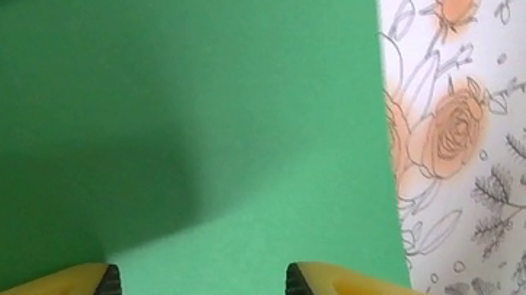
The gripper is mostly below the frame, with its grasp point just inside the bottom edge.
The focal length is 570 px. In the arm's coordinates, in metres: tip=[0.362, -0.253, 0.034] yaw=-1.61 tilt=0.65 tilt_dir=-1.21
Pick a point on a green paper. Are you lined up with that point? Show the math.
Green paper: pixel (162, 111)
Going straight down, the gripper lands at: (161, 252)
Offset right in the picture ≈ 0.000 m
Offset up in the picture ≈ 0.028 m
Picture right, in the arm's axes = (cos(yaw), sin(yaw)) = (cos(-1.61), sin(-1.61)) = (-0.039, -0.999)
Picture up, in the arm's axes = (-sin(yaw), cos(yaw)) = (0.999, -0.039)
Move = offset right * picture right + offset up * picture up = 0.000 * (-0.039, -0.999) + 0.028 * (0.999, -0.039) = (0.028, -0.001) m
Goal = tip + move = (0.362, -0.253) + (0.028, -0.001) = (0.390, -0.254) m
Length of the move = sqrt(0.028^2 + (-0.001)^2) = 0.028 m
Lined up (within 0.02 m)? 0.028 >= 0.02, so no
